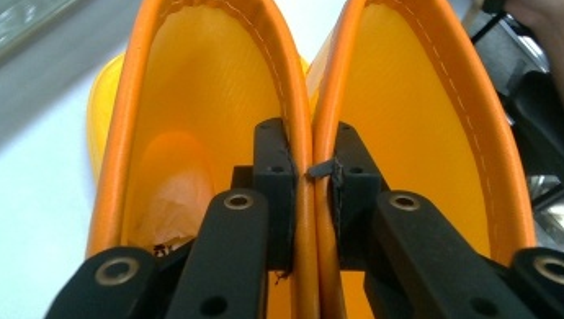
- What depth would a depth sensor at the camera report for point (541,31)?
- approximately 41.7 centimeters
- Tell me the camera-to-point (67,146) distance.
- approximately 24.7 centimeters
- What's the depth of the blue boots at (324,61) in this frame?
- can't see any blue boots
